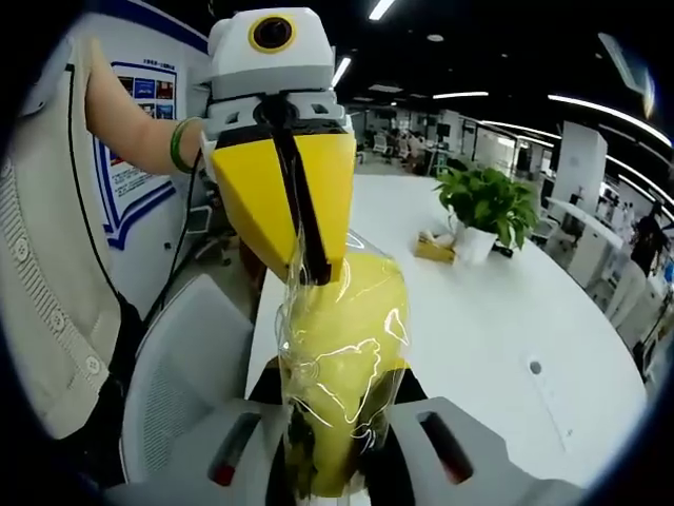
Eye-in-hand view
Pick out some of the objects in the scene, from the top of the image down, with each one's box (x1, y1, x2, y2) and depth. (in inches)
green potted plant: [435, 168, 537, 262]; 20.3 in
yellow tissue box: [414, 234, 456, 264]; 26.1 in

